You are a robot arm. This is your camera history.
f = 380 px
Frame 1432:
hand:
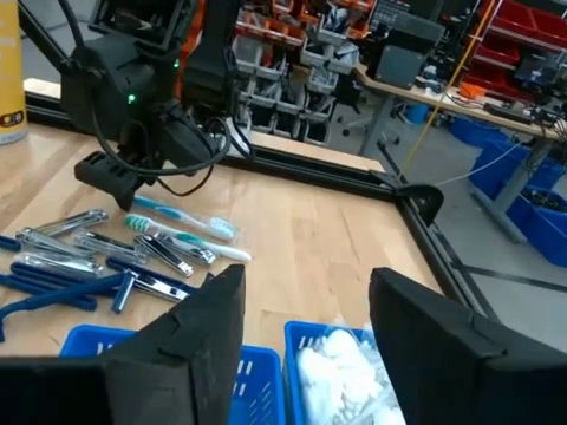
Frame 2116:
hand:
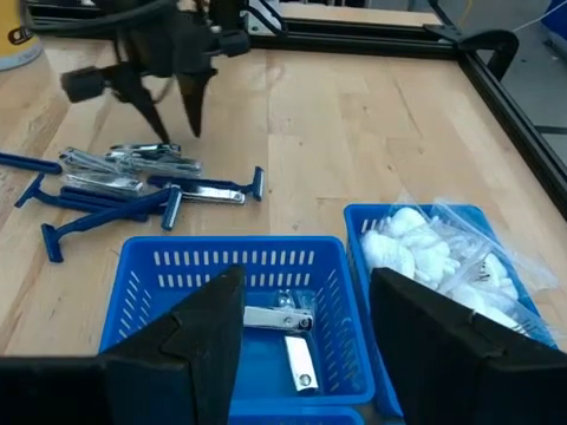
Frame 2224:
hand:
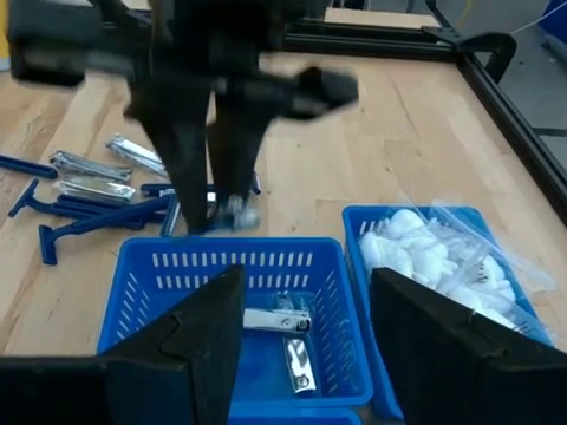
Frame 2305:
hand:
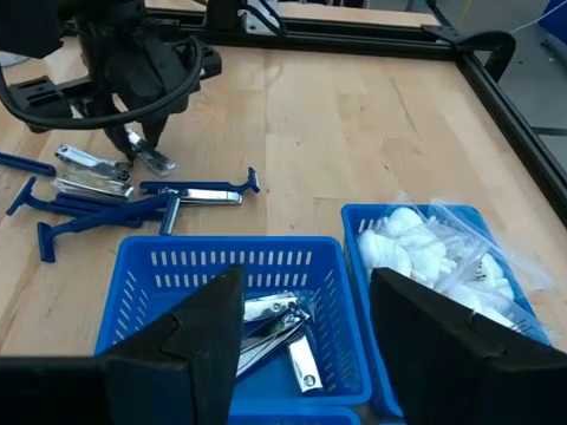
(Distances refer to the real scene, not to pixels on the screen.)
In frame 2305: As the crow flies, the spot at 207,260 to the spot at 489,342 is 228 millimetres.
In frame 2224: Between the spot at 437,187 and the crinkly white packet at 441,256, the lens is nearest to the crinkly white packet at 441,256.
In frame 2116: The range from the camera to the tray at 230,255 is 272 millimetres.
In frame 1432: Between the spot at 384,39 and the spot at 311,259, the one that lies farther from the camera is the spot at 384,39.
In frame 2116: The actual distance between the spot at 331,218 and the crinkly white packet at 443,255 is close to 128 millimetres.
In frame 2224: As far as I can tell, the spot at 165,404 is 48 millimetres from the camera.
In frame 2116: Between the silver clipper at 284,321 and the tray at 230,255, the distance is 60 millimetres.
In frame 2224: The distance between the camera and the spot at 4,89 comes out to 450 millimetres.
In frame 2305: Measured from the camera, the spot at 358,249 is 275 millimetres away.
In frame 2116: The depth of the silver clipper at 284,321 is 272 millimetres.
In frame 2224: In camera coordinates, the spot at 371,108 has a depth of 501 millimetres.
